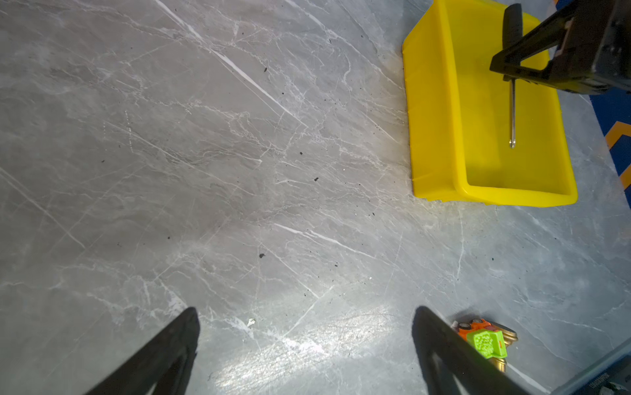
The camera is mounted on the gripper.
estimated depth of the spot at pixel (104, 66) ... 22 centimeters
estimated depth of the spot at pixel (457, 15) ... 27 centimeters
depth reading for the spot at pixel (311, 189) ... 25 centimeters
the spot at pixel (232, 177) camera distance ... 23 centimeters
